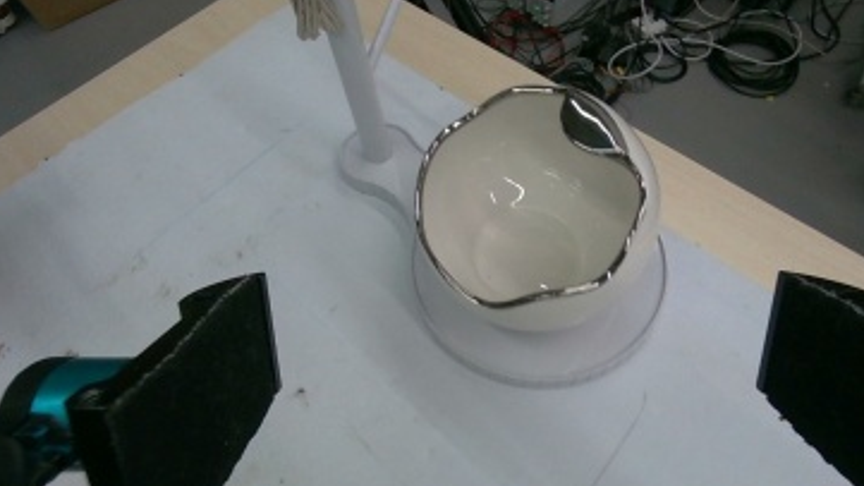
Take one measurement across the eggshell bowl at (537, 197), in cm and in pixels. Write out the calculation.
Physical span ≈ 13.5 cm
Edge pixels: (478, 108), (599, 310)
Apparent span = √((599 − 478)² + (310 − 108)²) = 235 px
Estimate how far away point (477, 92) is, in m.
0.45
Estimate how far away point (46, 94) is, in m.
1.44
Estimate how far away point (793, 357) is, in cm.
8.6
